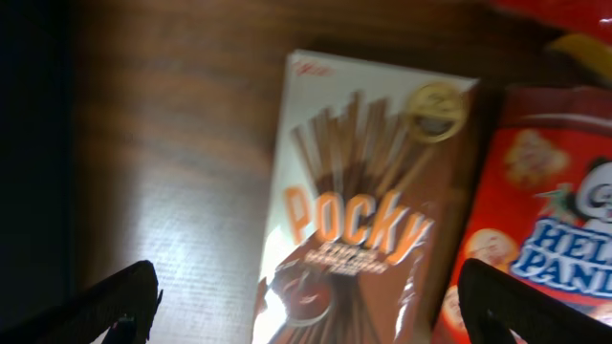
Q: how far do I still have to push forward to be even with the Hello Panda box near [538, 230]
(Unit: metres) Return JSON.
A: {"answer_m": 0.031}
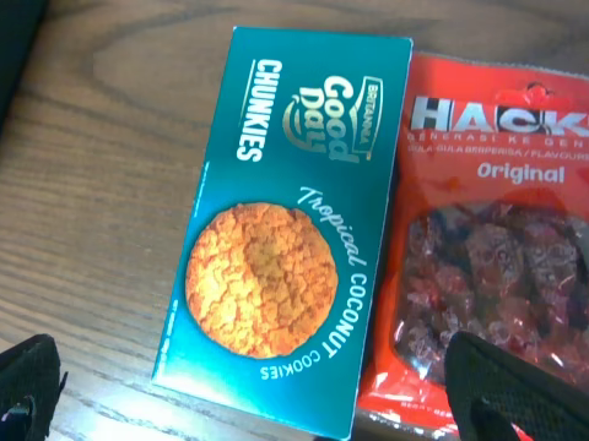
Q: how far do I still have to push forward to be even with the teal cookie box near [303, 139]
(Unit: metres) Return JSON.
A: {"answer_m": 0.092}
